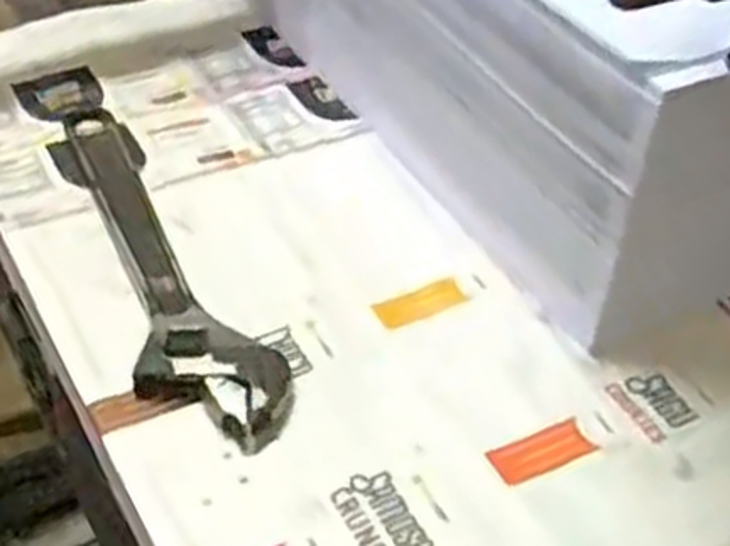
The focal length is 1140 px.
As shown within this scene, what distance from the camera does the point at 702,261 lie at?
1.741 feet

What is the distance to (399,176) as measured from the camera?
59.4cm

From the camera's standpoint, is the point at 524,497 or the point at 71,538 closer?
the point at 524,497

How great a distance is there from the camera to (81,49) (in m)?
0.666

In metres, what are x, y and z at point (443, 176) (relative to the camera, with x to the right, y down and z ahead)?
(0.039, -0.048, 0.564)

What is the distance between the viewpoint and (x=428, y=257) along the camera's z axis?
0.552m

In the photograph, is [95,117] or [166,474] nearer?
[166,474]

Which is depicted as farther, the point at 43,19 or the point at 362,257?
the point at 43,19

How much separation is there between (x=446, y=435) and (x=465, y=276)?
0.308ft

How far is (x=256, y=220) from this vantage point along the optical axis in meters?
0.566

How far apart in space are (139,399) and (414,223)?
0.167 metres

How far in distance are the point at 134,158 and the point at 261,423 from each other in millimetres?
187

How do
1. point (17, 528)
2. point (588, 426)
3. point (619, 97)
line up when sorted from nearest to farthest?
1. point (619, 97)
2. point (588, 426)
3. point (17, 528)

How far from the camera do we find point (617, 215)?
47.2 cm

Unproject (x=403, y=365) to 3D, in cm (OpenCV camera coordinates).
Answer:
(1.6, 4.0, 50.4)

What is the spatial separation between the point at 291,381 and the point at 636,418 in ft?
0.479

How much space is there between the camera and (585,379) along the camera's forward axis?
1.651 feet

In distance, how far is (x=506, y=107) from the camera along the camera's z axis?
0.514 meters

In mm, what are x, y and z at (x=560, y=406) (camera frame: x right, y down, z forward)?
(82, 56, 492)

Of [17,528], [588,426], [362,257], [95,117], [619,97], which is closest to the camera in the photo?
[619,97]

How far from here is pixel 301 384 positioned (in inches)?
19.44

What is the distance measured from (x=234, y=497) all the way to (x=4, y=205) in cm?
20.9

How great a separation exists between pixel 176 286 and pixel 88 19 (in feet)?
0.805
